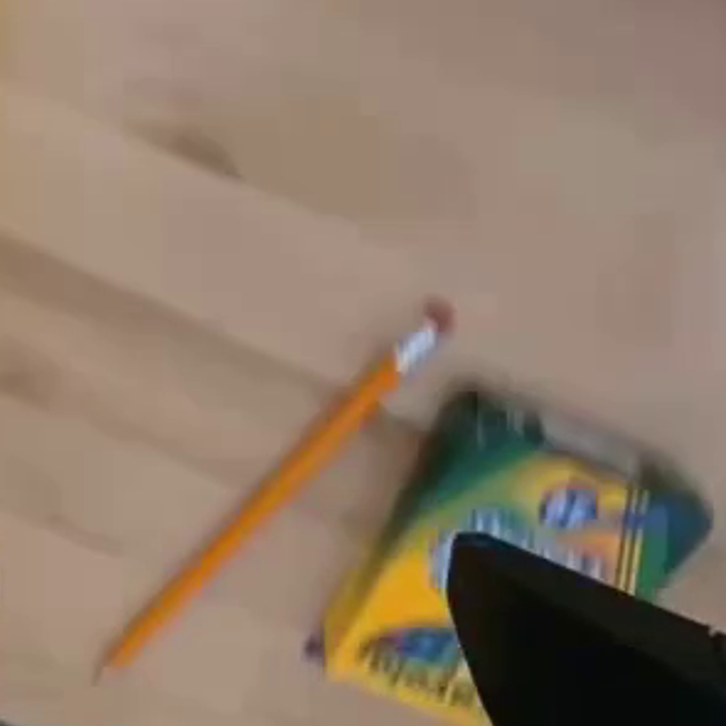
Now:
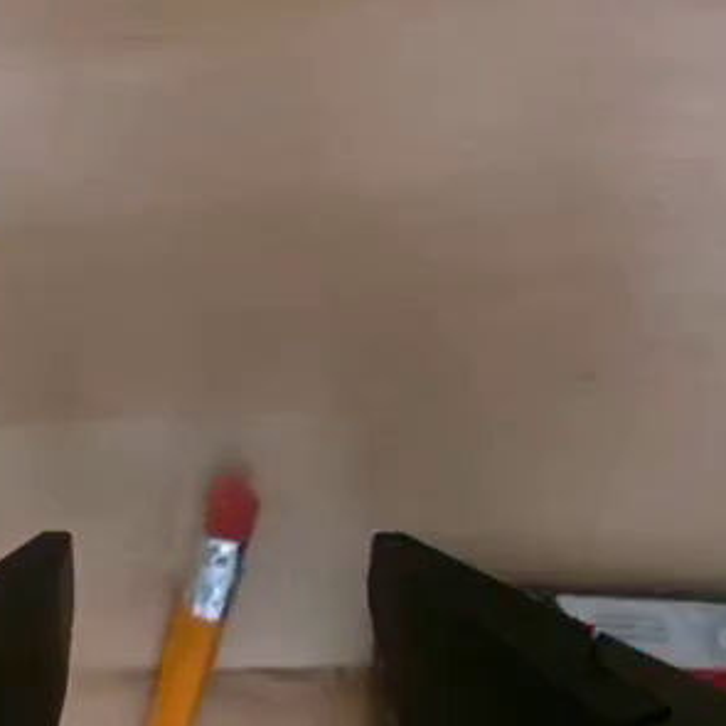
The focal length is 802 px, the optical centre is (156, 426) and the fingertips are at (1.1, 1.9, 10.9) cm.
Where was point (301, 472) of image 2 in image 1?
[474, 316]
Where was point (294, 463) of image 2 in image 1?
[470, 309]
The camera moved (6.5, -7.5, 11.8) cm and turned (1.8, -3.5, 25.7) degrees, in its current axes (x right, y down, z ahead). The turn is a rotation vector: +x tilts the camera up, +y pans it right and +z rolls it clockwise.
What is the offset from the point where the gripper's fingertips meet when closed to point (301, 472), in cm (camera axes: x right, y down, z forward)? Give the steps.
In image 1: (474, 316)
Lens distortion: small
Without the rotation = (474, 316) rotated by (-1.8, 3.5, -25.7) degrees = (452, 199)
Shift in y = 199 - 472 = -273 px
Pixels from centre = 199 - 426 = -227 px
Depth = (focal length * move down - pixels from centre * move ahead) / shift = (802 * (-7.5) - (-227) * 11.8) / (-273) = (-6015 - (-2678.6)) / (-273) = -3336.4 / (-273) = 12.2 cm
Right of the camera = (x - centre x) * depth / focal length = (301 - 156) * 12.2 / 802 = 2.2 cm
Down from the camera = (y - centre y) * depth / focal length = (472 - 426) * 12.2 / 802 = 0.7 cm
From the fingertips = (right, down, depth) - fingertips = (2.2, 0.7, 12.2) - (1.1, 1.9, 10.9) = (1.1, -1.2, 1.3) cm
Between the fingers? no
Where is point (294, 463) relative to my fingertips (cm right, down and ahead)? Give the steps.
In image 1: (470, 309)
Lens distortion: small
Without the rotation = (470, 309) rotated by (-1.8, 3.5, -25.7) degrees = (445, 194)
Shift in y = 194 - 463 = -269 px
Pixels from centre = 194 - 426 = -232 px
Depth = (focal length * move down - pixels from centre * move ahead) / shift = (802 * (-7.5) - (-232) * 11.8) / (-269) = (-6015 - (-2737.6)) / (-269) = -3277.4 / (-269) = 12.2 cm
Right of the camera = (x - centre x) * depth / focal length = (294 - 156) * 12.2 / 802 = 2.1 cm
Down from the camera = (y - centre y) * depth / focal length = (463 - 426) * 12.2 / 802 = 0.6 cm
From the fingertips = (right, down, depth) - fingertips = (2.1, 0.6, 12.2) - (1.1, 1.9, 10.9) = (1.0, -1.3, 1.3) cm
Between the fingers? no
